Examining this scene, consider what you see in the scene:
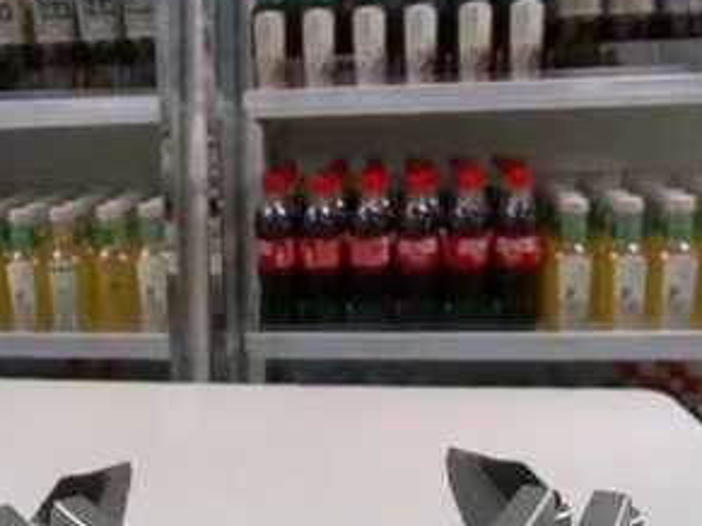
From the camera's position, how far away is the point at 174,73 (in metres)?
1.072

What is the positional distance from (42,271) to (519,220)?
2.402ft

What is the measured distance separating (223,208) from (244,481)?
0.700 m

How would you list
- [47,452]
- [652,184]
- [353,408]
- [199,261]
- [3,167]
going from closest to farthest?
[47,452], [353,408], [199,261], [652,184], [3,167]

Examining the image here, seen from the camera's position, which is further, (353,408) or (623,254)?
(623,254)

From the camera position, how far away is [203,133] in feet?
3.592

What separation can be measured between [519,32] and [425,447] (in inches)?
30.06

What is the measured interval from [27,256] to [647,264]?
36.55 inches

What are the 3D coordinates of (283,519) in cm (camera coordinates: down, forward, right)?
(15.5, 47.4, -4.1)

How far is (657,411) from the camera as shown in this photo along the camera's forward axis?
64.9 cm

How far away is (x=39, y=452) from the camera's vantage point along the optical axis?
0.574 m

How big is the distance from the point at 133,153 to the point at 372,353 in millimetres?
655

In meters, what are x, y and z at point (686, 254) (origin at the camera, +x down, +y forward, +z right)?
(-0.010, 1.165, 0.464)

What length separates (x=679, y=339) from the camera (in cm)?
115.7

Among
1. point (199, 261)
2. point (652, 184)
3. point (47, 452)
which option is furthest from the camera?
point (652, 184)

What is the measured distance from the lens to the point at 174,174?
110.0cm

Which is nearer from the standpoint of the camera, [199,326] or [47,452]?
[47,452]

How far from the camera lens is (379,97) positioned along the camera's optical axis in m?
1.166

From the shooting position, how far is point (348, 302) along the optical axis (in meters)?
1.218

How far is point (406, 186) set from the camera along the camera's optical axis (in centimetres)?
121.2

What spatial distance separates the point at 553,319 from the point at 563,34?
40.4 centimetres

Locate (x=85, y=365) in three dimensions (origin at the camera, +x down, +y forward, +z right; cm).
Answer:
(17.7, 133.7, -45.9)

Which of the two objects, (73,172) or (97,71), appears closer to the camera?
(97,71)
